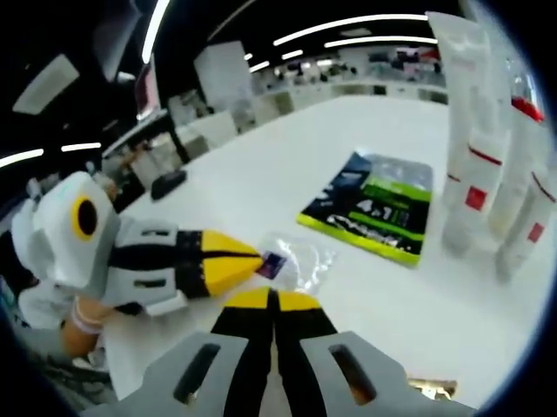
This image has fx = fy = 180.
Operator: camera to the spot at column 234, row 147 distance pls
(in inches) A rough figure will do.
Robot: 18
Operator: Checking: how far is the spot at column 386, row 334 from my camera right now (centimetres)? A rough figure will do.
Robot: 8
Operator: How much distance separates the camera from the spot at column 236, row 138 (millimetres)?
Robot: 538
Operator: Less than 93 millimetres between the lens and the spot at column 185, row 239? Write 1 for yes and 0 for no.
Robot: 0
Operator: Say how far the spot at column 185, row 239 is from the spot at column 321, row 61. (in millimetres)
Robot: 5149
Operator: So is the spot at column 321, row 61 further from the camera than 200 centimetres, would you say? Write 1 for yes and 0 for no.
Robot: 1
